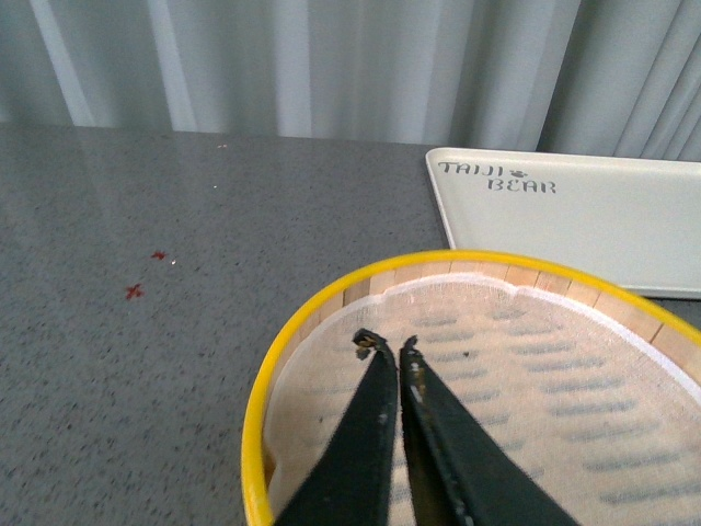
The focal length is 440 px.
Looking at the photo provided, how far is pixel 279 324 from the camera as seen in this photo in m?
0.293

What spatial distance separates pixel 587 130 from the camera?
0.564 m

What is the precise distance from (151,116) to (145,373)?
1.557 feet

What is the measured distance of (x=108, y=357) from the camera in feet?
0.864

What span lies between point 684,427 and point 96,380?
1.003 feet

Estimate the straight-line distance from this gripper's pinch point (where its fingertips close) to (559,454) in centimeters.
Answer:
13.6

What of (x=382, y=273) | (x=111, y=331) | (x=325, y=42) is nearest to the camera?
(x=382, y=273)

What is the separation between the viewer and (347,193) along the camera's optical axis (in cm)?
47.2

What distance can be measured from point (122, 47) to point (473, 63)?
0.445 m

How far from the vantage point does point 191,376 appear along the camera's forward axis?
0.254 m

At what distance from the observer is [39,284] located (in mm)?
320

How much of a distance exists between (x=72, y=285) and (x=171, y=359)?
0.120m

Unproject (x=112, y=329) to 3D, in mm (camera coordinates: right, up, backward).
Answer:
(-155, -39, -284)

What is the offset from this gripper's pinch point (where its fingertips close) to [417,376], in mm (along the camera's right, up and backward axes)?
(4, 0, 16)

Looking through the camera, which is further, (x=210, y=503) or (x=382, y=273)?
(x=382, y=273)

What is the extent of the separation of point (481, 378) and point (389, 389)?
0.160 metres

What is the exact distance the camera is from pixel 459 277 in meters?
0.259

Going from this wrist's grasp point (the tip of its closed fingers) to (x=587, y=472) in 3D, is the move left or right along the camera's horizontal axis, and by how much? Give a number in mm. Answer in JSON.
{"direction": "right", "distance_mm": 92}

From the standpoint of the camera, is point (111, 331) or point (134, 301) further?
point (134, 301)

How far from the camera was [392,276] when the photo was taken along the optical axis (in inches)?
9.66

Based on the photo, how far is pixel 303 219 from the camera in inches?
16.43

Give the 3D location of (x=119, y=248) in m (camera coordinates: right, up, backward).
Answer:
(-0.193, 0.018, -0.365)

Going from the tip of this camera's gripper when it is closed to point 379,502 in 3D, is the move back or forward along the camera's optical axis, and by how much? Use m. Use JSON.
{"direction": "back", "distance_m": 0.043}

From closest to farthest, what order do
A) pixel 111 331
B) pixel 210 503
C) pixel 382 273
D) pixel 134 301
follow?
pixel 210 503 → pixel 382 273 → pixel 111 331 → pixel 134 301

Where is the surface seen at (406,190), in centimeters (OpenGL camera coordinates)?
(6.2, 8.8, -48.3)

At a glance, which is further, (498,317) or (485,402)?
(498,317)

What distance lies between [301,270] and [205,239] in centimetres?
9.8
